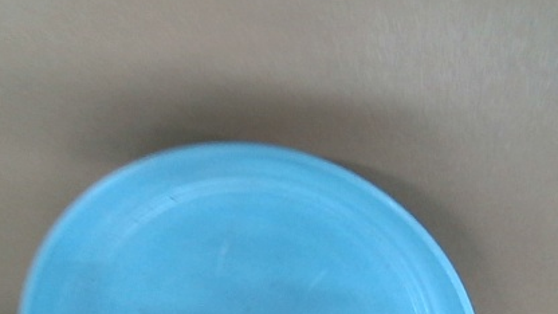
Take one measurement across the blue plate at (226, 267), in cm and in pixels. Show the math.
Actual size ≈ 18.6 cm
Edges: (21, 312), (469, 303)
Apparent size = sqrt((469 - 21)^2 + (312 - 303)^2) = 448 px
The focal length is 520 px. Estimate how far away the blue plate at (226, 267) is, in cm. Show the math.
Distance = focal length * actual size / apparent size = 520 * 18.6 / 448 = 21.6 cm
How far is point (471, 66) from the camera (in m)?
0.20
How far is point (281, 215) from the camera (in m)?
0.22
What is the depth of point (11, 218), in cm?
24.0
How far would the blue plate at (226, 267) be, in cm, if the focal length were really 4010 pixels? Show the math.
Distance = focal length * actual size / apparent size = 4010 * 18.6 / 448 = 166.5 cm
